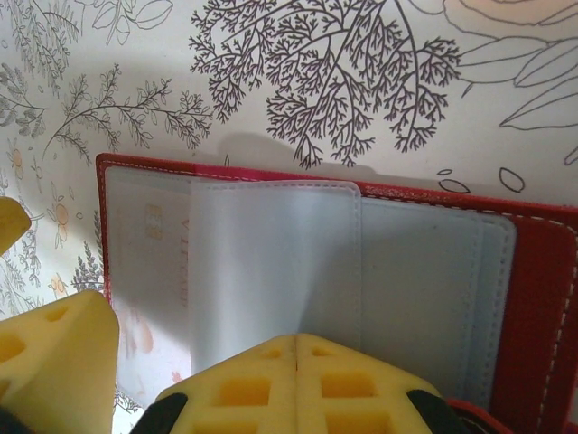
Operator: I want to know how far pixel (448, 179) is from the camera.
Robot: 0.073 metres
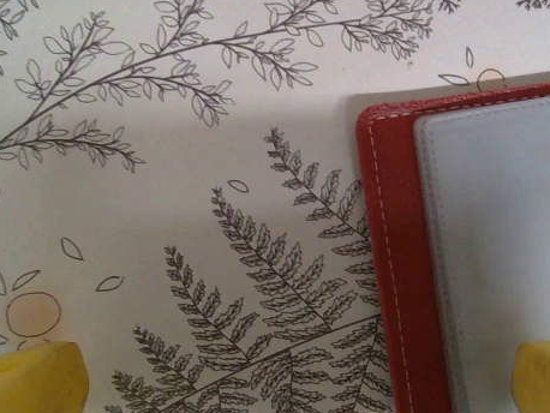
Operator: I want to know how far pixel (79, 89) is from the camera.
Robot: 0.114 metres
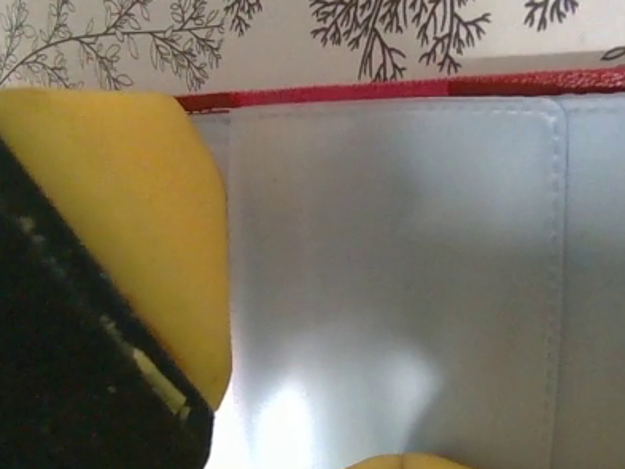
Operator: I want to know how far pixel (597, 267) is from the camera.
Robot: 0.072 metres
